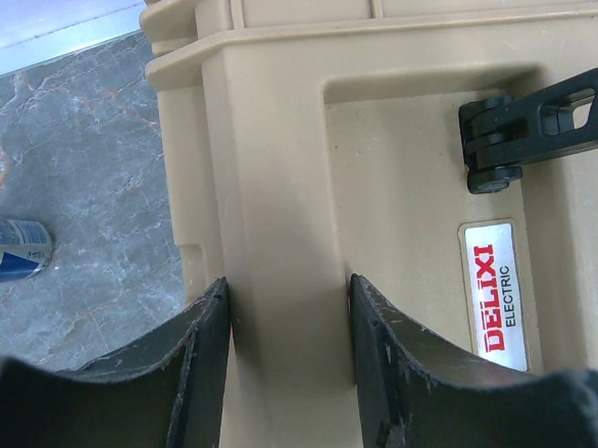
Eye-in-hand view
### What's the z-distance of the blue-and-white can from the camera? [mm]
276 millimetres

### Say whether the arm needs to shift left or right to align with the blue-and-white can.
Left

